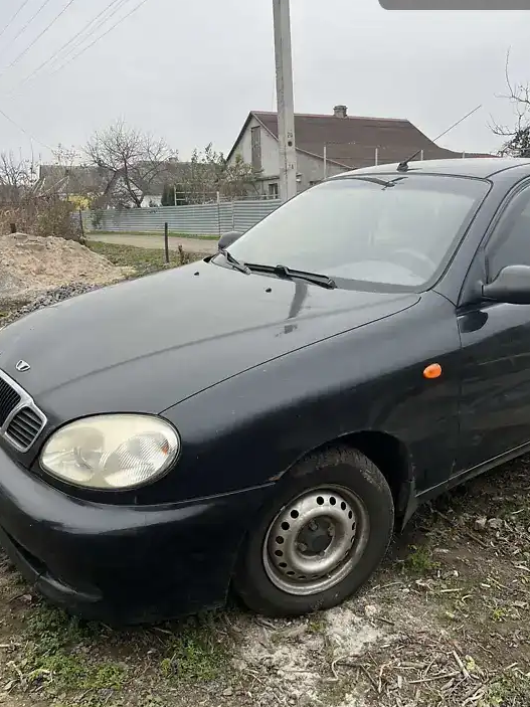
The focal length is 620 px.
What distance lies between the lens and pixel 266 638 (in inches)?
88.4

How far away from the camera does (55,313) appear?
113 inches

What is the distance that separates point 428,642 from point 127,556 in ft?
3.73

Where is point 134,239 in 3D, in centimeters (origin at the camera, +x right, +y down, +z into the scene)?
(-555, -483, 2640)

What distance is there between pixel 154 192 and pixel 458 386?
147 ft

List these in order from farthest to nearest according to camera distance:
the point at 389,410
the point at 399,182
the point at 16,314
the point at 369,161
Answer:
the point at 369,161 → the point at 16,314 → the point at 399,182 → the point at 389,410

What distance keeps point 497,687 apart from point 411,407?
3.17 feet

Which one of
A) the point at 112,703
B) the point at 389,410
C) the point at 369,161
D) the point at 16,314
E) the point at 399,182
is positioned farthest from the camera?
the point at 369,161

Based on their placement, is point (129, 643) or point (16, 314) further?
point (16, 314)

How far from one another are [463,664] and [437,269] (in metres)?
1.52

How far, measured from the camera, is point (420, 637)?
226 centimetres

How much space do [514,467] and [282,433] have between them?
2095 millimetres

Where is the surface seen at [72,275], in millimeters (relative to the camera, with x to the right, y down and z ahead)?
(-3903, -1595, 12654)

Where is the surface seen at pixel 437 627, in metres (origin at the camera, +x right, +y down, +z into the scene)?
(0.64, 1.01, 2.31)

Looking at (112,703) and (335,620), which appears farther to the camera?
(335,620)

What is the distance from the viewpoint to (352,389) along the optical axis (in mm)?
2184

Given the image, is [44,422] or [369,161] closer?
[44,422]

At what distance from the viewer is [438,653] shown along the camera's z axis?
85.9 inches

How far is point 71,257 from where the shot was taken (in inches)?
539

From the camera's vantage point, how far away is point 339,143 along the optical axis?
35.7m

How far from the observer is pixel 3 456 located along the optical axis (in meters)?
2.19

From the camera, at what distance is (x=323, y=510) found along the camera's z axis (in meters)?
2.24

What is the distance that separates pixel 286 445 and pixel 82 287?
890cm
